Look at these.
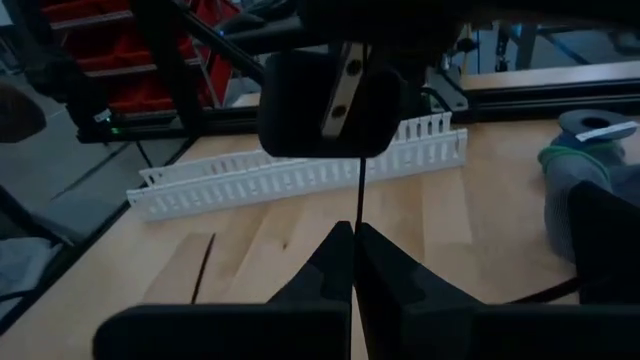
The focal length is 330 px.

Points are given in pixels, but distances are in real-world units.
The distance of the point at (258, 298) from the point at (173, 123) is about 0.45 meters.
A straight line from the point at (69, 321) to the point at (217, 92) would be 2.15 meters long.
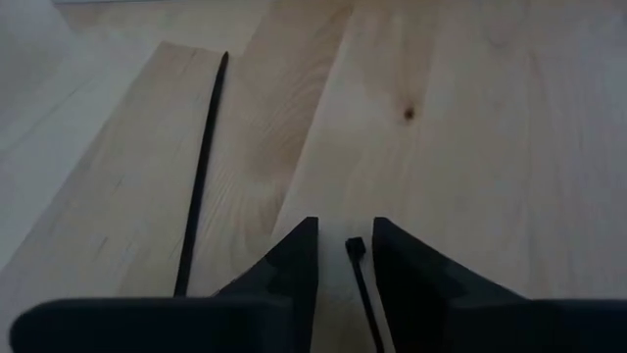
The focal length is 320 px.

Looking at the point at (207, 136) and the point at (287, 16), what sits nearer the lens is the point at (207, 136).
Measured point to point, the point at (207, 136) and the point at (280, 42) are 0.05 meters apart.
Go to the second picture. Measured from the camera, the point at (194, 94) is 0.12 meters away.
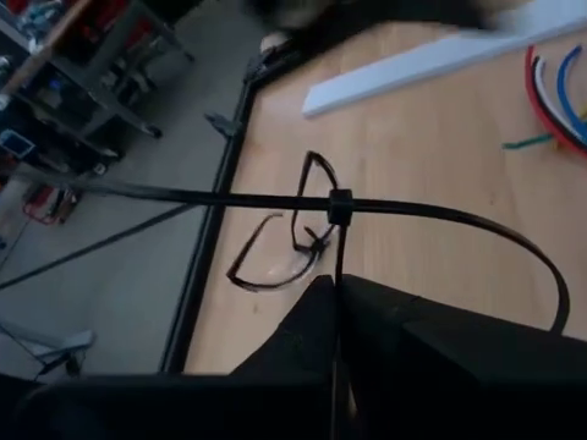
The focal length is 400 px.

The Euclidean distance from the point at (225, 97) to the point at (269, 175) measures 2.56 meters.
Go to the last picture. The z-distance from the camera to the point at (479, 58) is 0.40 meters.
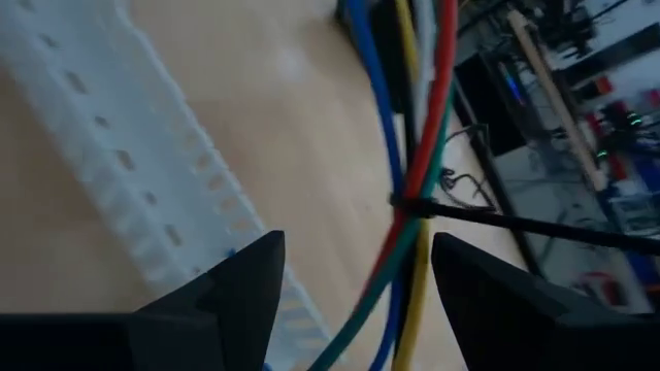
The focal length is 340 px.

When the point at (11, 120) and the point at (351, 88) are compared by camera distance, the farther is the point at (351, 88).
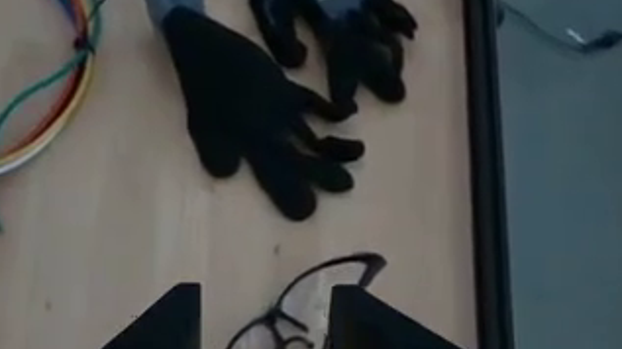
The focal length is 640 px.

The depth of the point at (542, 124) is 1.65 meters.
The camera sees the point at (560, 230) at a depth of 1.57 meters.
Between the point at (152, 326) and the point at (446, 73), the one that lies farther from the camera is the point at (446, 73).
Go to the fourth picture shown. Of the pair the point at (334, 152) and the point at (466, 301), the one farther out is the point at (334, 152).
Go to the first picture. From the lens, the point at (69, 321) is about 0.30 meters away.
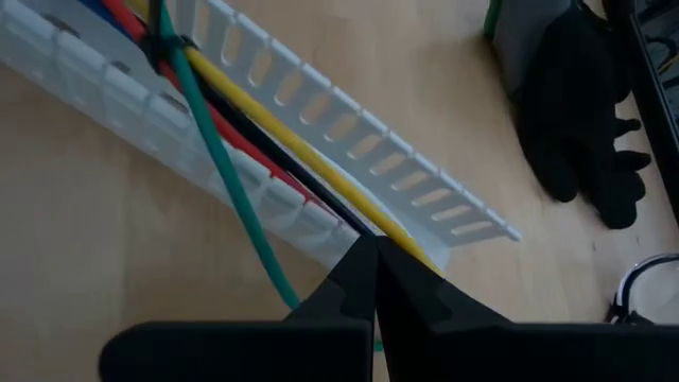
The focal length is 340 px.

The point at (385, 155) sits 0.16 meters from the camera.
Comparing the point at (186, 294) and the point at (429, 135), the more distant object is the point at (429, 135).
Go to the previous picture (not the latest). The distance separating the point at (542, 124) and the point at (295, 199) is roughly 1.28 meters.
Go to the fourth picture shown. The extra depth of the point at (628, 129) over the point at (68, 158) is 2.67 meters.
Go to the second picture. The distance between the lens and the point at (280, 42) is 0.13 meters.
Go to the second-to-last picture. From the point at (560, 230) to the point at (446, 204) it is 1.13 meters.
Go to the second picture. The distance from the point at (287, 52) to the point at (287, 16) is 0.02 meters.
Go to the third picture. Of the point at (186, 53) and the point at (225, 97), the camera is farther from the point at (186, 53).
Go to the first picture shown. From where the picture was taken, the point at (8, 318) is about 0.32 meters away.
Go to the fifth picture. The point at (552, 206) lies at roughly 1.59 meters from the camera.
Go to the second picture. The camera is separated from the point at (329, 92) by 0.12 meters.
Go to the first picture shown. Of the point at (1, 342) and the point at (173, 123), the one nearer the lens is the point at (1, 342).
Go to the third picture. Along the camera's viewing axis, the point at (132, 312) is 2.11 meters out.
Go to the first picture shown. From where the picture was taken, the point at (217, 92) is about 2.26 meters away.
